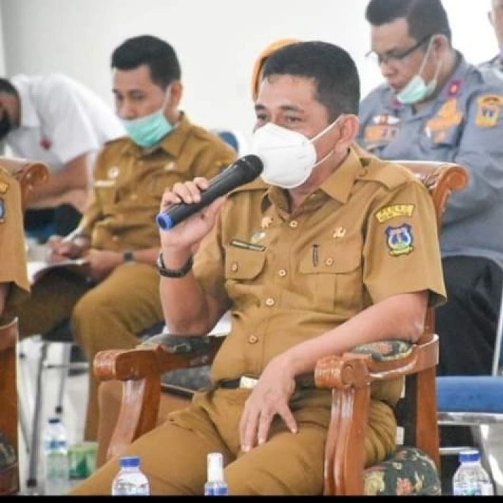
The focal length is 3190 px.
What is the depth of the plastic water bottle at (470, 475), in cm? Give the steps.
Endpoints: (473, 449), (473, 495)
Real size ≈ 8.6 cm
Size in the image = 495 − 449 = 46 px
Distance from the camera = focal length × real size ÷ size in the image = 3190 × 8.6 ÷ 46 = 596.4 cm
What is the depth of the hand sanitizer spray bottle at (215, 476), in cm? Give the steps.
Endpoints: (216, 452), (215, 495)
Real size ≈ 7.1 cm
Size in the image = √((216 − 215)² + (495 − 452)²) = 43 px
Distance from the camera = focal length × real size ÷ size in the image = 3190 × 7.1 ÷ 43 = 526.7 cm
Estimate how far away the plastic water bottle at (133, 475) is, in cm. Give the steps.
Endpoints: (130, 456), (130, 495)
Real size ≈ 6.6 cm
Size in the image = 495 − 456 = 39 px
Distance from the camera = focal length × real size ÷ size in the image = 3190 × 6.6 ÷ 39 = 539.8 cm
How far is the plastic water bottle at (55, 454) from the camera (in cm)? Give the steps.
Endpoints: (55, 414), (55, 494)
Real size ≈ 22.8 cm
Size in the image = 494 − 414 = 80 px
Distance from the camera = focal length × real size ÷ size in the image = 3190 × 22.8 ÷ 80 = 909.1 cm
